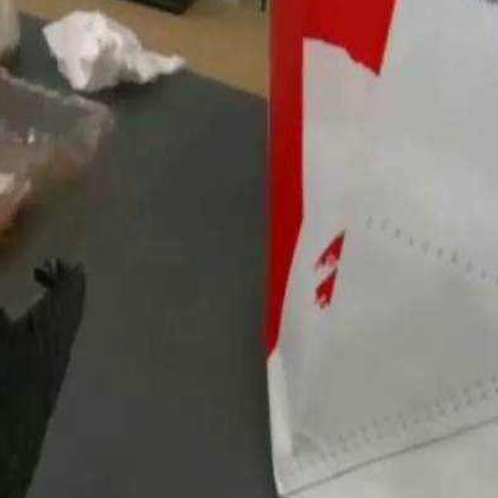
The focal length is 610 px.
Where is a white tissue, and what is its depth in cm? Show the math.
Pixel: (99, 54)
Endpoints: (109, 17), (119, 81)
Size in the image = sqrt((119 - 109)^2 + (81 - 17)^2) = 65 px
Real size: about 4.9 cm
Depth = focal length * real size / size in the image = 610 * 4.9 / 65 = 46.0 cm
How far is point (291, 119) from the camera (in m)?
0.228
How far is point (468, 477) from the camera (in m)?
0.220
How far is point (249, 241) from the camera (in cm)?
38.7
